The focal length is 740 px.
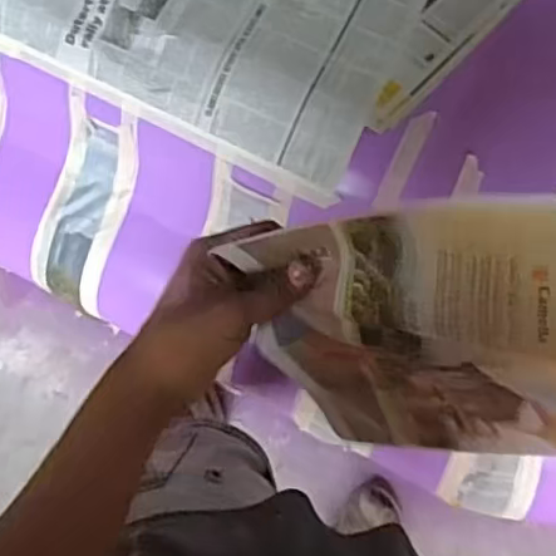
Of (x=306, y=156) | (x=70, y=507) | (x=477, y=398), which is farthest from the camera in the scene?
(x=306, y=156)

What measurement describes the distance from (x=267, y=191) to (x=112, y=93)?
22.7cm

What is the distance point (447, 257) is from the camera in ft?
1.388

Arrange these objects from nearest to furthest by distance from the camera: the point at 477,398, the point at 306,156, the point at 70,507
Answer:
1. the point at 70,507
2. the point at 477,398
3. the point at 306,156

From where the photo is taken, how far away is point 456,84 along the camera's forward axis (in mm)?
809

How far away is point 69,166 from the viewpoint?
1003 mm

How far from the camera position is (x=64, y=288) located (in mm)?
1062

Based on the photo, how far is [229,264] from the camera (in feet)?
1.583

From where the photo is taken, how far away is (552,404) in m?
0.511

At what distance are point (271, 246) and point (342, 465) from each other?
3.163 ft

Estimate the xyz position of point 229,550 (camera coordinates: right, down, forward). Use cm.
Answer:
(-3.0, 16.5, 48.4)

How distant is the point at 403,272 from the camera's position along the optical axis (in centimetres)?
43.9

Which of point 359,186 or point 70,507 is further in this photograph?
point 359,186

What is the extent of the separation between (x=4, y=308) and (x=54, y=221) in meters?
0.433

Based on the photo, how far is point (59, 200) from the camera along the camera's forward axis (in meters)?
1.021

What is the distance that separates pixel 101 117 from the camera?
92.7 cm

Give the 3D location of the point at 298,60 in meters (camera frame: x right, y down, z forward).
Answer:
(0.024, -0.252, 0.840)

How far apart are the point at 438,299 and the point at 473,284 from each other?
0.023 meters

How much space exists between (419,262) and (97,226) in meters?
0.676

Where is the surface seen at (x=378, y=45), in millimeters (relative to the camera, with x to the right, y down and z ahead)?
(118, -271, 841)

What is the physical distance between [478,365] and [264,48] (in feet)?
1.658

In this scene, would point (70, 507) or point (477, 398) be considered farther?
point (477, 398)
